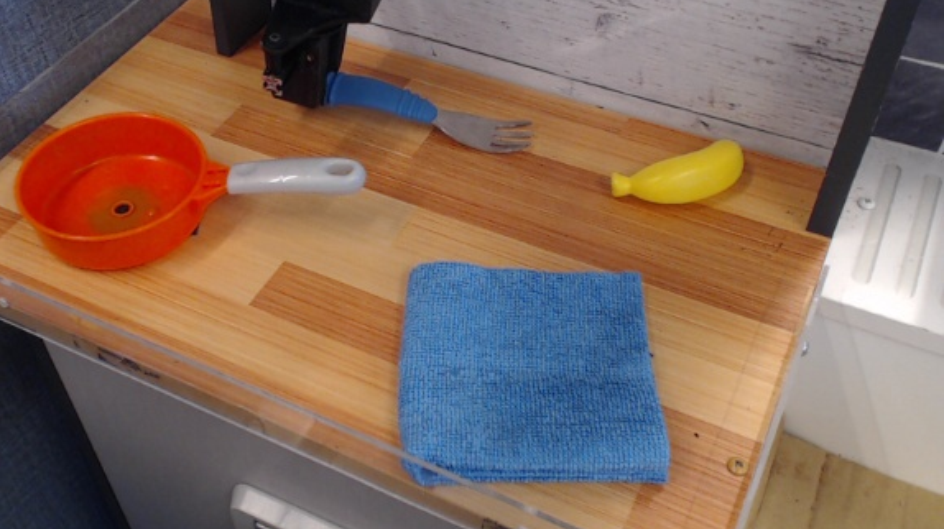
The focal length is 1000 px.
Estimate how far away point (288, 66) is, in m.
0.475
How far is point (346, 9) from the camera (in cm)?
47.5
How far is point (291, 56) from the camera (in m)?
0.480
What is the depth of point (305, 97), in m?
0.521
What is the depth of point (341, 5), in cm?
47.5
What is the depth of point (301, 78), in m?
0.511
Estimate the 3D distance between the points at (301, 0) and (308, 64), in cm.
3.1
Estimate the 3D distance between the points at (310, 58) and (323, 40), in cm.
1.1
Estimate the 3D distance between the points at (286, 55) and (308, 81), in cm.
3.3
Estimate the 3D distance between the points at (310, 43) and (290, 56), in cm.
1.2
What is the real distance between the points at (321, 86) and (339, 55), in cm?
3.5
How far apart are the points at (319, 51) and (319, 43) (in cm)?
0.4
